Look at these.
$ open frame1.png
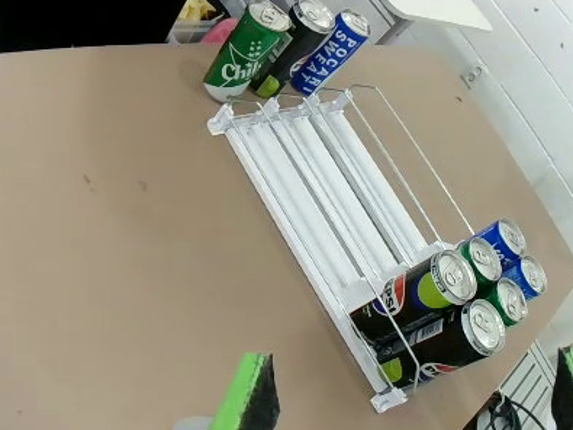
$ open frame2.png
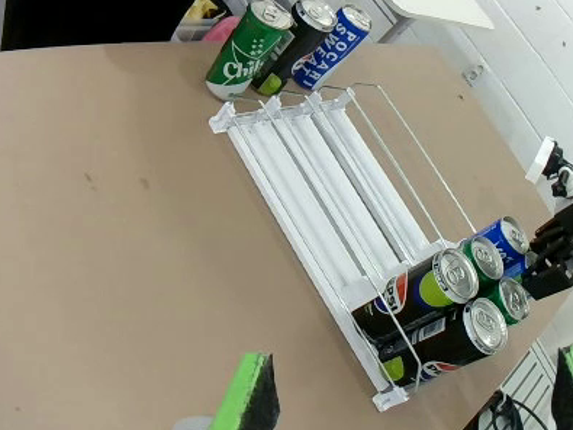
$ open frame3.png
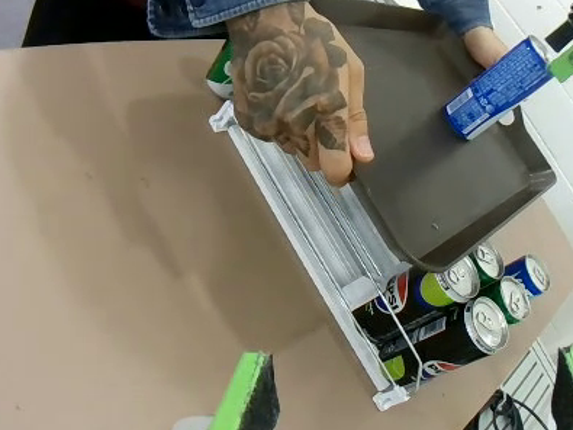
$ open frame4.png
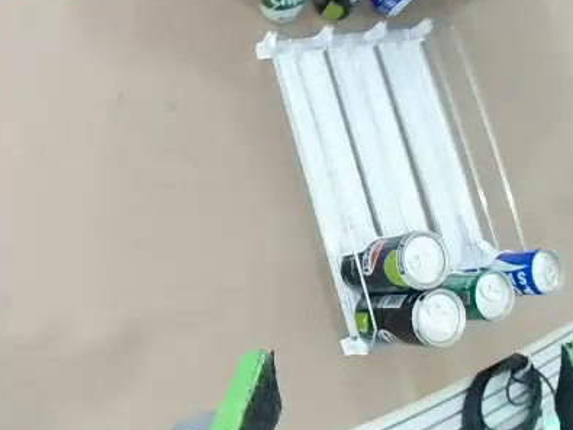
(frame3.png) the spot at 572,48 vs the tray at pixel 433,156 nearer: spot at 572,48
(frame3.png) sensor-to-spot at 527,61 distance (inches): 19.0
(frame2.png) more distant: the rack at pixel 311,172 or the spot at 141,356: rack at pixel 311,172
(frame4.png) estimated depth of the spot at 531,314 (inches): 26.8
